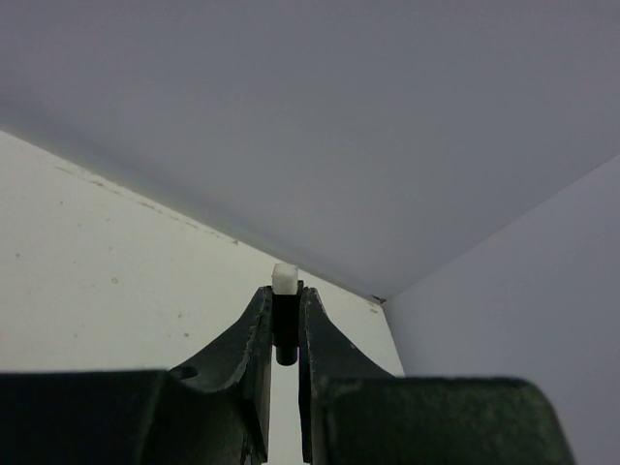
Q: Depth of pixel x=133, y=349 from the viewer?
A: 0.412 meters
Q: Depth of pixel x=57, y=98 from the viewer?
A: 0.482 meters
Q: Depth of pixel x=140, y=390 from the viewer?
A: 0.034 meters
Q: Depth of pixel x=544, y=365 from the viewer?
A: 0.699 meters
Q: Depth of pixel x=411, y=64 from the viewer?
A: 0.530 meters
Q: Depth of pixel x=20, y=69 from the viewer?
A: 0.450 meters
